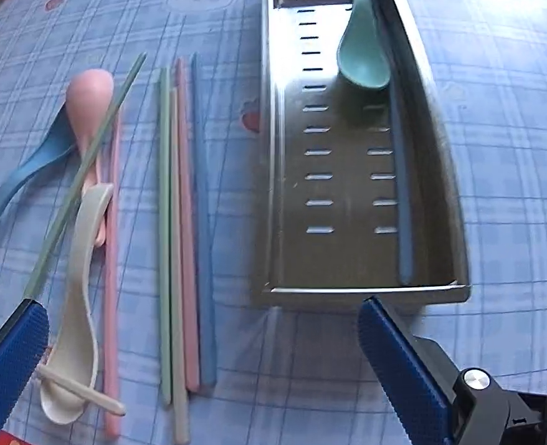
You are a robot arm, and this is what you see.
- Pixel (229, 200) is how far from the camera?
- 8.8 inches.
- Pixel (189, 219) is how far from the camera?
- 8.5 inches.
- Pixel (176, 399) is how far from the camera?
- 7.1 inches.
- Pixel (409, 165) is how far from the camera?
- 8.4 inches.
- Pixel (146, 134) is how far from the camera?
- 9.7 inches.
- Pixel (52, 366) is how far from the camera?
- 7.2 inches.
